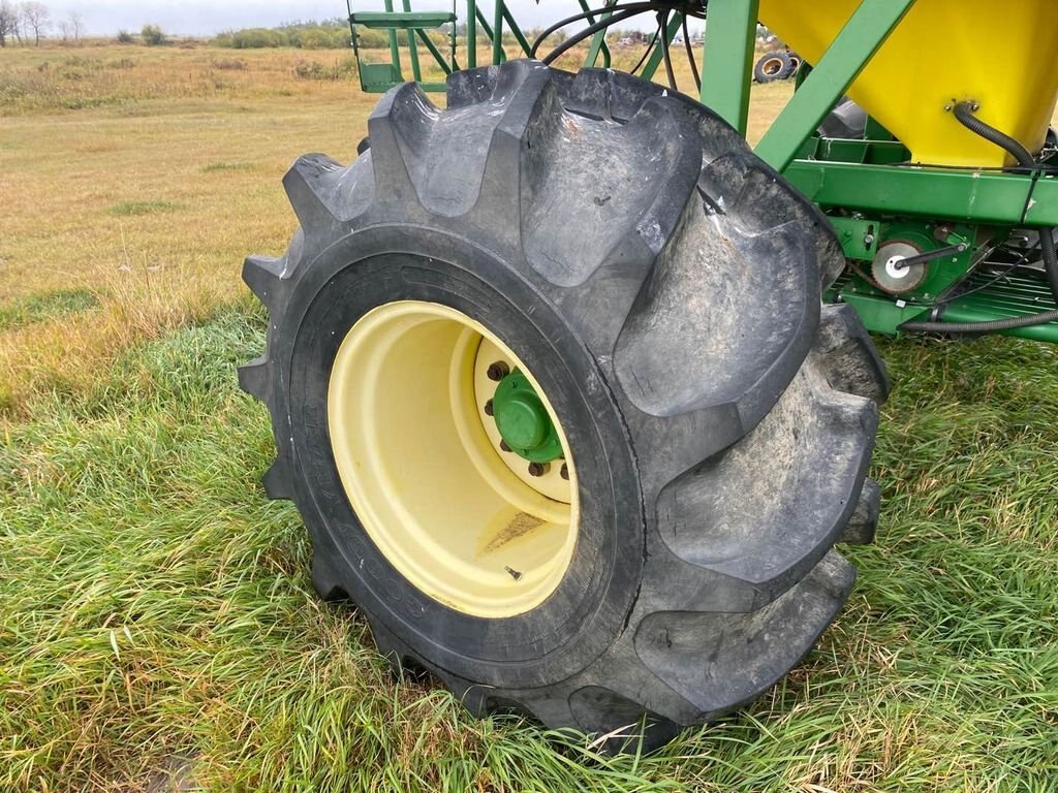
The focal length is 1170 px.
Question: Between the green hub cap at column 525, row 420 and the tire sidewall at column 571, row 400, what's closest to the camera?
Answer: I'd say the tire sidewall.

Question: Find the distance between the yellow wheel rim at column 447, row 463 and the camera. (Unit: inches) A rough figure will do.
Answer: I'd estimate 110 in.

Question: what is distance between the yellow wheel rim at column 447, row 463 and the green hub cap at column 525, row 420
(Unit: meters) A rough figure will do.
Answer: Best guess: 0.36 m.

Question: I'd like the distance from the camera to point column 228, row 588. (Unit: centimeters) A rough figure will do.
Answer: About 288 cm from the camera.

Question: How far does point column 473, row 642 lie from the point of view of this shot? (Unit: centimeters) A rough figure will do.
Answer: The camera is 244 cm from point column 473, row 642.

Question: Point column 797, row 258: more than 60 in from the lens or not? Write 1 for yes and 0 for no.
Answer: 1

